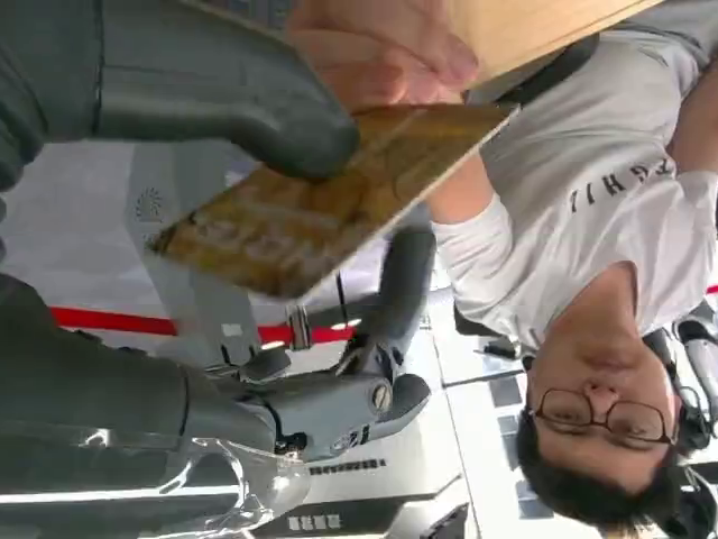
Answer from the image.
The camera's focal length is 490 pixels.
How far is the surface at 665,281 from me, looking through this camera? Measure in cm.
73 centimetres
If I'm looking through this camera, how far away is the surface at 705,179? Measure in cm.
81 centimetres
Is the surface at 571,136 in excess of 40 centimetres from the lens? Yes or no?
yes
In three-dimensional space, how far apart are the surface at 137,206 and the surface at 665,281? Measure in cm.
117 centimetres
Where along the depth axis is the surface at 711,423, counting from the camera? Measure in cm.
140 centimetres
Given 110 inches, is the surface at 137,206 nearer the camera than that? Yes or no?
yes
